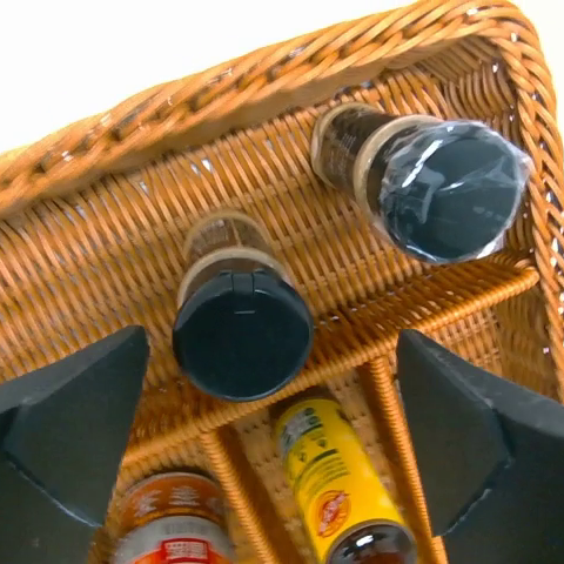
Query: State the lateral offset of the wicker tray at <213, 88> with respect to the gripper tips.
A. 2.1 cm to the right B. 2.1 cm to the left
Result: B
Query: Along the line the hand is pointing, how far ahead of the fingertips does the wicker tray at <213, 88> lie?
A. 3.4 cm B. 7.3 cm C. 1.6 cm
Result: B
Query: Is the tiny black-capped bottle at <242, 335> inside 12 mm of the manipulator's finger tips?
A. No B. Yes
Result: A
